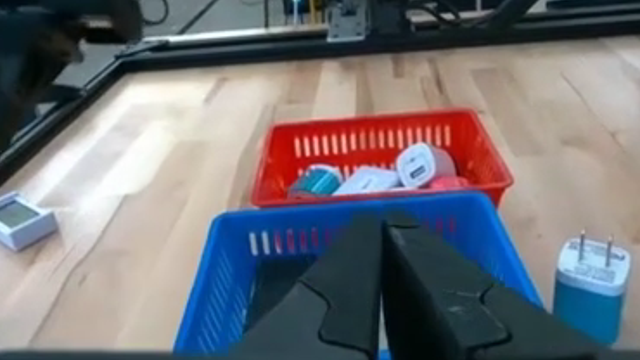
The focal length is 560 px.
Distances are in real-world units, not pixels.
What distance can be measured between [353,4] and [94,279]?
0.515m

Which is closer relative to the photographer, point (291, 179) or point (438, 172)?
point (438, 172)

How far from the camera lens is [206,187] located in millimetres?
464

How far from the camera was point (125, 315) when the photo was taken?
34.2 cm

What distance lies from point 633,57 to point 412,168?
0.403 m

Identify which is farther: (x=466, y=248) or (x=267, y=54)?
(x=267, y=54)

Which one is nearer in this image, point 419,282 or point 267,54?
point 419,282

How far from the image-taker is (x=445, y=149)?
1.364 ft

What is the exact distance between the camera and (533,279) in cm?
33.3

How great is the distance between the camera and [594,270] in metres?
0.276

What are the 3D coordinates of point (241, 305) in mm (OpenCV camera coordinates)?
(-42, 66, 305)

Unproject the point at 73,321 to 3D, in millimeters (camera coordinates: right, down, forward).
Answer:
(-147, 83, 343)

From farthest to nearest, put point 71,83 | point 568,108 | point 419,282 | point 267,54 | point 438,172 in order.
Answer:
point 267,54, point 71,83, point 568,108, point 438,172, point 419,282

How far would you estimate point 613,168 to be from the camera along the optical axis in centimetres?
42.7

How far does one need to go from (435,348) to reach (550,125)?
1.557 ft

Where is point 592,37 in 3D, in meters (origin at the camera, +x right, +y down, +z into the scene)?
(0.350, -0.183, 0.697)

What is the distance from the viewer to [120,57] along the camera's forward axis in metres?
0.762

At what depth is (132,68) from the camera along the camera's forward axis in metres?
0.757

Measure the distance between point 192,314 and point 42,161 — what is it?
363 mm

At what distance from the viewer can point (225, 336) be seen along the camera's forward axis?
0.904 ft

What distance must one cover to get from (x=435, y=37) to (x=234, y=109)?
0.943ft

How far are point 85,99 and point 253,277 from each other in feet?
1.416

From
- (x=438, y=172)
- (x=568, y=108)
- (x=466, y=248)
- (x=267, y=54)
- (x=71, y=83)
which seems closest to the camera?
(x=466, y=248)
